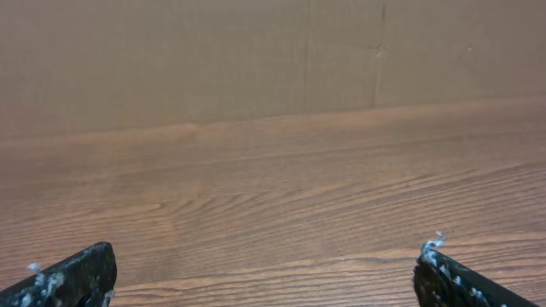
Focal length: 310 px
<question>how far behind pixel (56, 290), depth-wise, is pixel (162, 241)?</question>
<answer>Approximately 267 millimetres.</answer>
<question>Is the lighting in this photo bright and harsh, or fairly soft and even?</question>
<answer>Fairly soft and even</answer>
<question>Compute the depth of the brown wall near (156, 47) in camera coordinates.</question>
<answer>I'd say 535 millimetres.</answer>
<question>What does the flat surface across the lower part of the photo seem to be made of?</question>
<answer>Wood, or a wood-look material</answer>
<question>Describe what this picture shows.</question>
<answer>Two dark gripper tips with pale bluish-white flecks poke in at the lower corners over an empty brown wood-grain surface, with a plain tan panel behind it.</answer>
